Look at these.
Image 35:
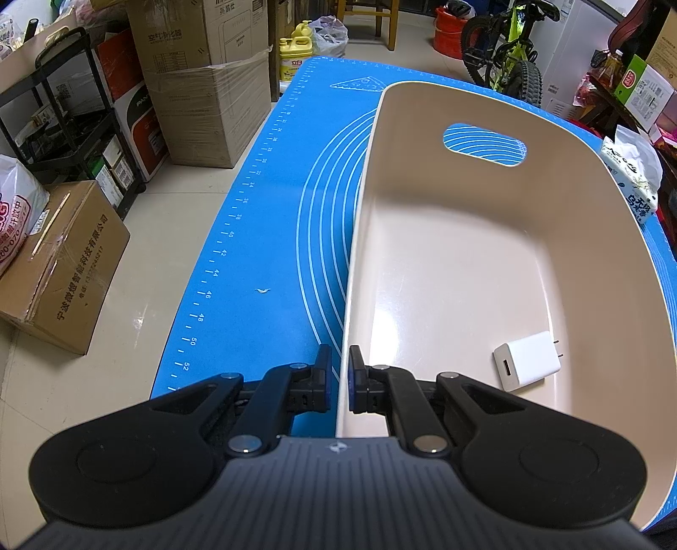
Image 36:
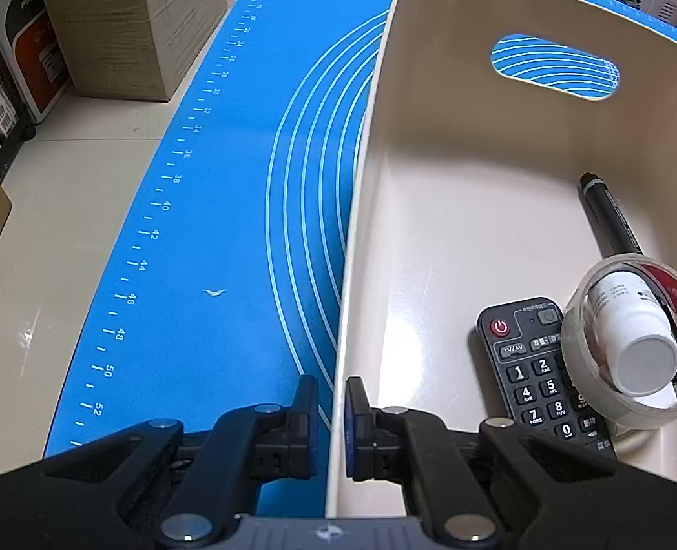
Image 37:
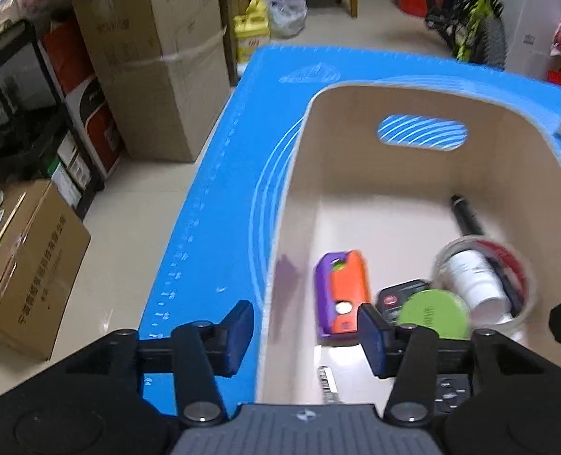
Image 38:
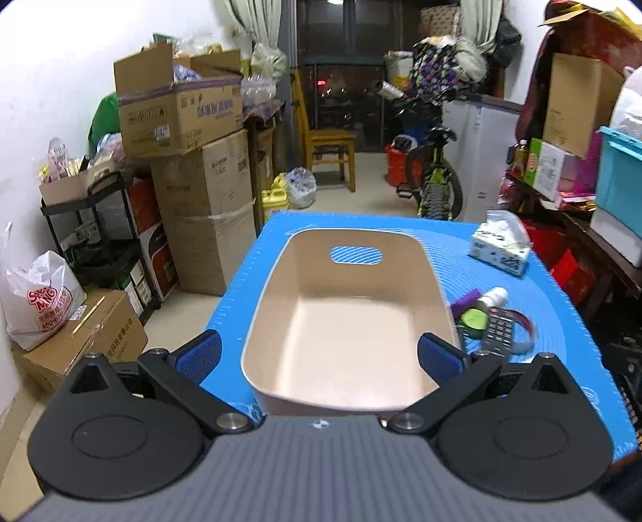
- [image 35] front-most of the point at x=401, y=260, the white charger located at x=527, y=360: the white charger located at x=527, y=360
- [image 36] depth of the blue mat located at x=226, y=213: 26.1 centimeters
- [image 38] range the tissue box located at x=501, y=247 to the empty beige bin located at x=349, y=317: 36.4 centimeters
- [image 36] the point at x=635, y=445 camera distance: 20.5 centimeters
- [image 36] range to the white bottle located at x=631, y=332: 18.5 centimeters
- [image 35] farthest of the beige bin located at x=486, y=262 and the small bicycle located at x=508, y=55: the small bicycle
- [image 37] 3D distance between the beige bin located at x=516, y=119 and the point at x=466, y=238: 11.6 centimeters
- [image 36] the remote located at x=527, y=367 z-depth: 21.0 centimeters
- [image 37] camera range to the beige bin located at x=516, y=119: 24.3 centimeters
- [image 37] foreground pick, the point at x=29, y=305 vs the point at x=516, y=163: the point at x=516, y=163
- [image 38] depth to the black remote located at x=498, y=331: 38.6 centimeters
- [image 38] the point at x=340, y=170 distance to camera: 246.0 centimeters
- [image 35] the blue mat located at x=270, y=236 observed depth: 26.5 centimeters
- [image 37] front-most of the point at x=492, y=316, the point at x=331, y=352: the point at x=492, y=316
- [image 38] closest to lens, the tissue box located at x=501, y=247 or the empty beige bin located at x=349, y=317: the empty beige bin
